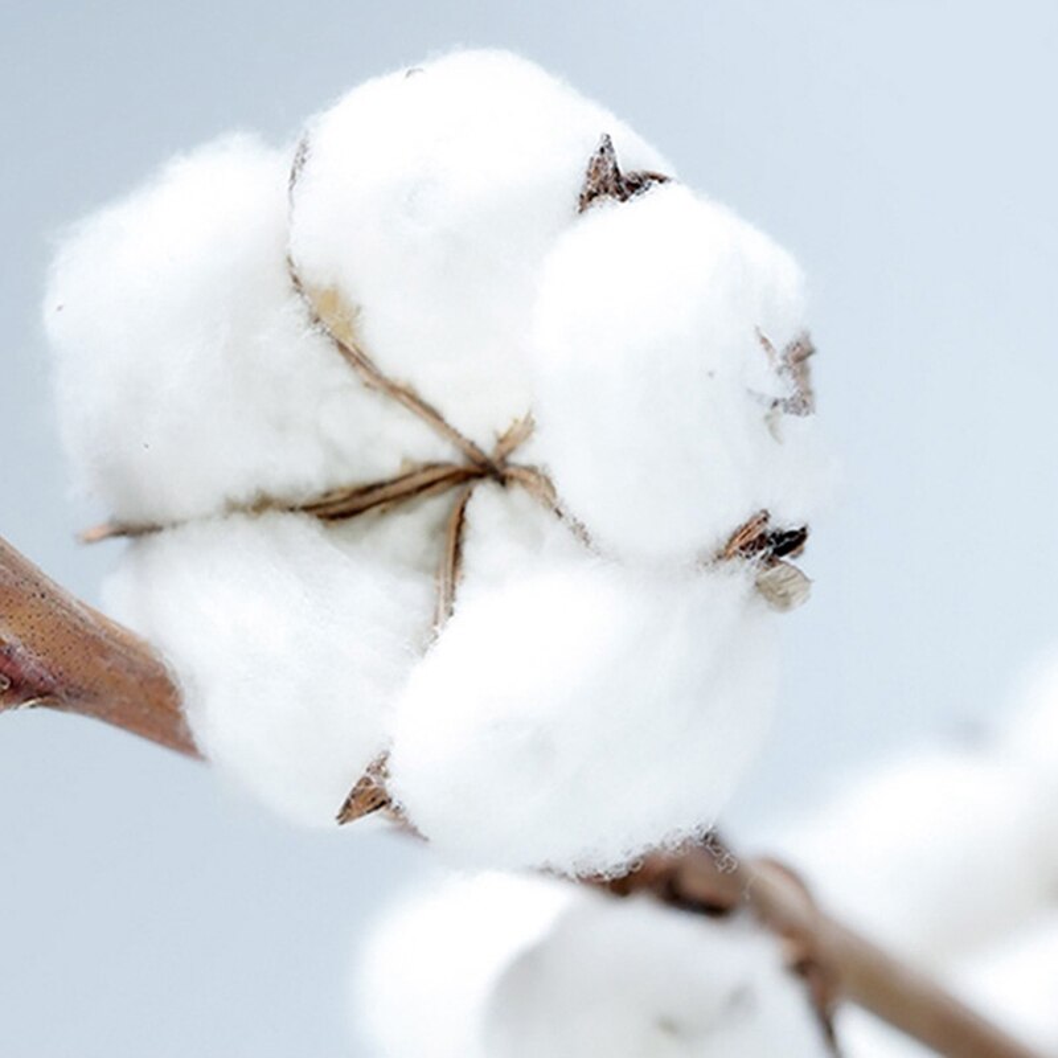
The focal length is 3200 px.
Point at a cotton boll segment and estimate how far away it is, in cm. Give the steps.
Pixel: (208, 351)
Endpoints: (128, 200), (283, 497)
Size in the image = √((283 - 128)² + (497 - 200)²) = 335 px
Physical size ≈ 2.8 cm
Distance = focal length × physical size / size in the image = 3200 × 2.8 / 335 = 26.7 cm
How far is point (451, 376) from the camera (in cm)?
26.2
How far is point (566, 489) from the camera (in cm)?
25.0
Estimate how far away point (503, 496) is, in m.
0.265
